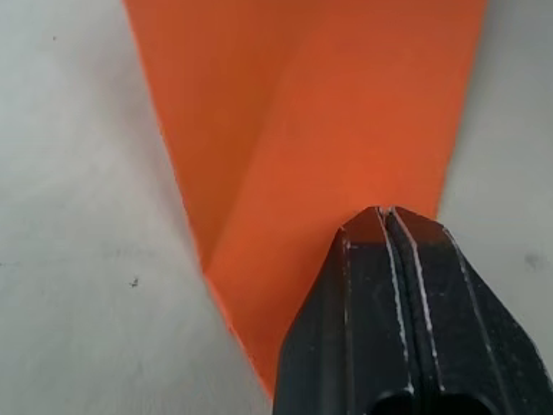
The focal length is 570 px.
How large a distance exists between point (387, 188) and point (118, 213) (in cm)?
4.9

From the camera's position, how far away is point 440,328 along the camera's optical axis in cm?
6.2

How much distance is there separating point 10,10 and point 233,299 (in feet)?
0.30

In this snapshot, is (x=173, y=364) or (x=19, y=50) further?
(x=19, y=50)

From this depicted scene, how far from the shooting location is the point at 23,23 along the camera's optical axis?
5.30 inches

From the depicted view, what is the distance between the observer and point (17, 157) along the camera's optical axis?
0.12m

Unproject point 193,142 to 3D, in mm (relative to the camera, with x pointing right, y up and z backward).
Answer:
(-15, 12, -106)

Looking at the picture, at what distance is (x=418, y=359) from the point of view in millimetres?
60

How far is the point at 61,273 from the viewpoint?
0.10 m

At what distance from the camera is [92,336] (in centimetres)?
9.5

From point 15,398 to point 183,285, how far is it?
0.03 meters

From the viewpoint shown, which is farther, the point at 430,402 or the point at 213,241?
the point at 213,241

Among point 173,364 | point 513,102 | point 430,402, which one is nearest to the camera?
point 430,402

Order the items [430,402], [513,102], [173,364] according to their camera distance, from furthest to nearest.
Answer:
[513,102] > [173,364] > [430,402]

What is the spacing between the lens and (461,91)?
0.12 m

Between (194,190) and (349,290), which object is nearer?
(349,290)

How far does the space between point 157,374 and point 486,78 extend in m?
0.09

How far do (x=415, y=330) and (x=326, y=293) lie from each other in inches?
0.53

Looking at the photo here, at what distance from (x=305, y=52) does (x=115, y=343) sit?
0.07m

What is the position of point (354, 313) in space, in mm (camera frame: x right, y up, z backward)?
(9, -12, -65)

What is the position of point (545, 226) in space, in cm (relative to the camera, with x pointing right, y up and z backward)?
(5.2, -0.4, -10.4)

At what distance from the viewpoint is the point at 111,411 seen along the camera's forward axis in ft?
0.29

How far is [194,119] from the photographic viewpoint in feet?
0.36
